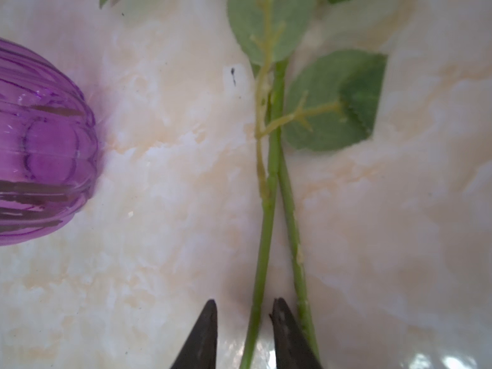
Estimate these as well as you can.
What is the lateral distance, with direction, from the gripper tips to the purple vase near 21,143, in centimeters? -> Left by 10.4 cm.
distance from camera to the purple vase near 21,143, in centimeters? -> 10.1 cm.
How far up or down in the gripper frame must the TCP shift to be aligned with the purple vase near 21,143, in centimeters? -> Up by 6.1 cm.
